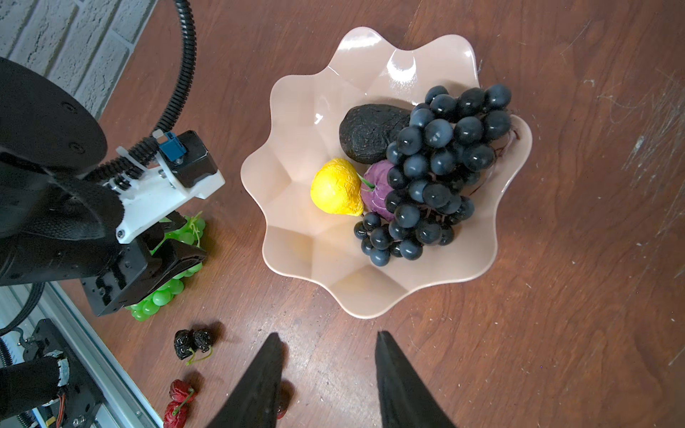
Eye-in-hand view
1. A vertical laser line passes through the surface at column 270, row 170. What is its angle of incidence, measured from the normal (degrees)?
approximately 53 deg
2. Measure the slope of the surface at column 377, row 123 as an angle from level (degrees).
approximately 10 deg
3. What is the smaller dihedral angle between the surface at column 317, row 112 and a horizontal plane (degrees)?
approximately 48 deg
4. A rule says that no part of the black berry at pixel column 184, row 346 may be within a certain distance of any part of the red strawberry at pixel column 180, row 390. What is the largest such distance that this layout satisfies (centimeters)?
approximately 2.3 cm
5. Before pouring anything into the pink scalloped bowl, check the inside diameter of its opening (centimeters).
approximately 23.8 cm
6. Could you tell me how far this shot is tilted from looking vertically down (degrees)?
approximately 18 deg
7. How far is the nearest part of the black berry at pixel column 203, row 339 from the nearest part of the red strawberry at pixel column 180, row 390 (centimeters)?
approximately 4.4 cm
